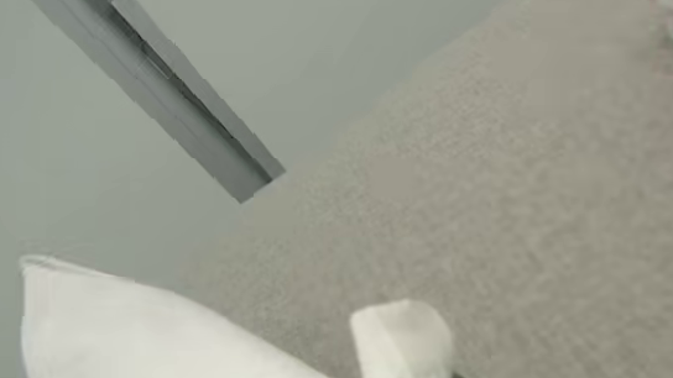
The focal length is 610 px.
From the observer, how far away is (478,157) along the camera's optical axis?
0.212m

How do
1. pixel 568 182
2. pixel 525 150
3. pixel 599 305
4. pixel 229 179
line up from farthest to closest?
1. pixel 229 179
2. pixel 525 150
3. pixel 568 182
4. pixel 599 305

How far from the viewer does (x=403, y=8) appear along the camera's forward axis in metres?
0.647

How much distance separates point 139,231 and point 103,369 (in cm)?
61.7

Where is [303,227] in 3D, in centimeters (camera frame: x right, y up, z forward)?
(-1.4, -1.7, 26.2)

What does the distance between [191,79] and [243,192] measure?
129 mm

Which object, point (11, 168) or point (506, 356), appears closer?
point (506, 356)

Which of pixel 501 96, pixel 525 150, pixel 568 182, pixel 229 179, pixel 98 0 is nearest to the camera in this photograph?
pixel 568 182

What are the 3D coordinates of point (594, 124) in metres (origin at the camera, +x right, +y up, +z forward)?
(0.076, 0.020, 0.183)

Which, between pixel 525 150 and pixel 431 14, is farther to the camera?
pixel 431 14

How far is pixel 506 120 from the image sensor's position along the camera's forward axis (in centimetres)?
22.0

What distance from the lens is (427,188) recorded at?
0.718ft

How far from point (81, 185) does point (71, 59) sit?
12.9cm

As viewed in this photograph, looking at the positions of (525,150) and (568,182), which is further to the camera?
(525,150)

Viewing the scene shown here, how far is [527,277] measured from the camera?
0.150 meters

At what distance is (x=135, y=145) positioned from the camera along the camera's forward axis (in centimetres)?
68.5

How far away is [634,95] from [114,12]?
22.06 inches

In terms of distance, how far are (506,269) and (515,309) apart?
0.050ft

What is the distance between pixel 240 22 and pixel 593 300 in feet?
1.833

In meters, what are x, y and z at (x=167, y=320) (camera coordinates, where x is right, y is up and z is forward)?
(-0.039, -0.031, 0.143)

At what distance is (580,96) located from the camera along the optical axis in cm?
20.0

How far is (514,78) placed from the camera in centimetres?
24.4

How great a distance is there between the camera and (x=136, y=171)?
69.6 cm
